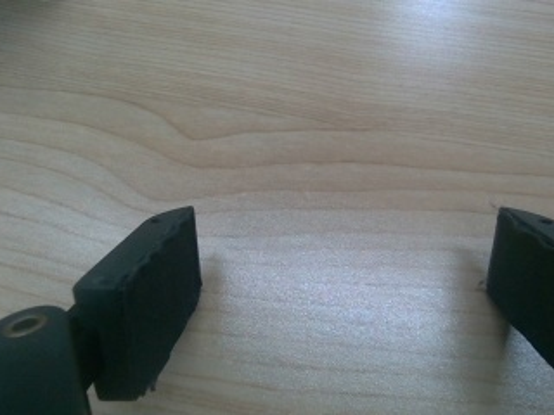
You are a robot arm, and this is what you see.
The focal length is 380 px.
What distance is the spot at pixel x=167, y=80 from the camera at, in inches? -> I'd say 5.7 inches.
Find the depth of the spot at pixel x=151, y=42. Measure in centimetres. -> Approximately 15.6 centimetres.
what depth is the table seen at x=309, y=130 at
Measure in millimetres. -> It's roughly 129 millimetres from the lens.
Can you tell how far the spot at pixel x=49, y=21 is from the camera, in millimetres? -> Somewhere near 167 millimetres.
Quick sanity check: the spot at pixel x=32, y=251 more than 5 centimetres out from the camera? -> yes
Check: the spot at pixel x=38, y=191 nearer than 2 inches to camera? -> no
